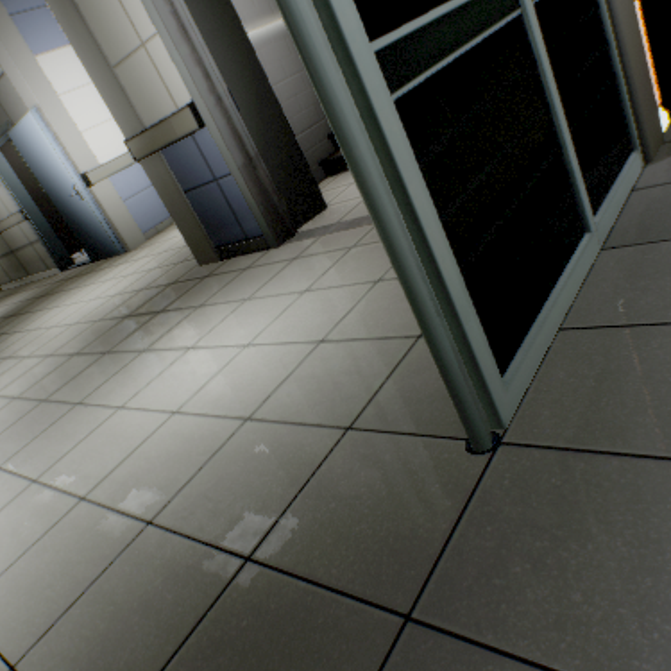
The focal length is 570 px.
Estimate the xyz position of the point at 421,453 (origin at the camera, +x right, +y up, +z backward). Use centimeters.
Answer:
(23, -31, -155)

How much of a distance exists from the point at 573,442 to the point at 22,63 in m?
7.75

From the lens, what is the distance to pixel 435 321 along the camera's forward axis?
129 centimetres

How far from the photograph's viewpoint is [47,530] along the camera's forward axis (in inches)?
81.4

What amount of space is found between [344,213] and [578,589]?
343 cm

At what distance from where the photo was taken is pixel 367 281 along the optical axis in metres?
2.81

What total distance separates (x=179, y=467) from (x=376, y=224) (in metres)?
1.28

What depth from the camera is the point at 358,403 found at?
190 centimetres

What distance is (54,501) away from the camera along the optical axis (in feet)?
7.35

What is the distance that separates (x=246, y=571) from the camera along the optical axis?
145 centimetres

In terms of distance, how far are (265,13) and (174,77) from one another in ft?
6.58

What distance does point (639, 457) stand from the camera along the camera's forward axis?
4.09ft

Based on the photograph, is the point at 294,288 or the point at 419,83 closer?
the point at 419,83

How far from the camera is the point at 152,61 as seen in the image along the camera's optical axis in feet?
12.5

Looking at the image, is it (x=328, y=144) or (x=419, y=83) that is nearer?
(x=419, y=83)

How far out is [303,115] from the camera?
5.58 meters

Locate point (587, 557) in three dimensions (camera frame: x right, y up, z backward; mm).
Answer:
(468, -412, -1102)

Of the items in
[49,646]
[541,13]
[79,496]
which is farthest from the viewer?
[79,496]

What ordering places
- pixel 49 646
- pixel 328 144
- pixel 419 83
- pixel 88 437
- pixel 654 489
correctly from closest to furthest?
pixel 654 489 < pixel 419 83 < pixel 49 646 < pixel 88 437 < pixel 328 144

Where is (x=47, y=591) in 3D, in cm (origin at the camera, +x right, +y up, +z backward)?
(-89, -79, -174)

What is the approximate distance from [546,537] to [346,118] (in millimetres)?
916

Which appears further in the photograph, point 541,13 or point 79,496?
point 79,496

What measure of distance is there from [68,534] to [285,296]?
5.37 ft
